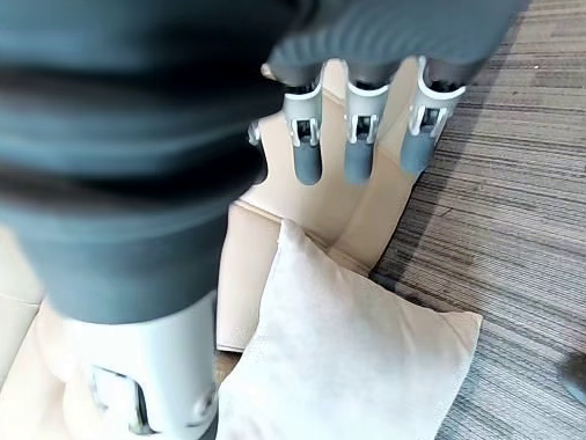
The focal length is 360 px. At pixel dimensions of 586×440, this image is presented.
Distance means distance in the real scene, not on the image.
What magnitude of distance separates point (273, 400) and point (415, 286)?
0.370 metres

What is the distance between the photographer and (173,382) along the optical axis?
0.261ft

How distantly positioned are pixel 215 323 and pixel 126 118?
0.176 feet

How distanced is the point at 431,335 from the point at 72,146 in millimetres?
532

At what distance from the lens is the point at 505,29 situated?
8.1 cm

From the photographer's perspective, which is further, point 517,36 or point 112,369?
point 517,36

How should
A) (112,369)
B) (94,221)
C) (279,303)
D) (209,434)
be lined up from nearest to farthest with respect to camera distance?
(94,221)
(112,369)
(209,434)
(279,303)

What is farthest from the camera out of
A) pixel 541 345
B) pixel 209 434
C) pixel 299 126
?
pixel 541 345

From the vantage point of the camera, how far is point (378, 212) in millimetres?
623

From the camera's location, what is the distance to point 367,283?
1.558ft

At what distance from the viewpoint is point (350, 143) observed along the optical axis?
0.553 feet

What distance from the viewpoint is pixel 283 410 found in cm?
37.3

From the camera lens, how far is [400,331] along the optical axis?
461 millimetres

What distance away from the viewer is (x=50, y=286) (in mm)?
65

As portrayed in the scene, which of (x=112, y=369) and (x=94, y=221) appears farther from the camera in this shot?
(x=112, y=369)

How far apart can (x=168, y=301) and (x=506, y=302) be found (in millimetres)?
616

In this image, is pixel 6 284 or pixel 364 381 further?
pixel 6 284

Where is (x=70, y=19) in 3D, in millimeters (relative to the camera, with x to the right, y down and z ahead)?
(-24, -22, 42)

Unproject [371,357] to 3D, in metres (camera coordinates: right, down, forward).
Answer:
(0.093, 0.162, 0.422)

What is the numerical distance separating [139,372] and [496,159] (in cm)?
69.8

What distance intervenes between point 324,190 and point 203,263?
1.418 ft

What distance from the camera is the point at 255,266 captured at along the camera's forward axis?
439 mm

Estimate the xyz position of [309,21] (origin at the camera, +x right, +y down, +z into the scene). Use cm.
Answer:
(0.3, -3.4, 6.6)
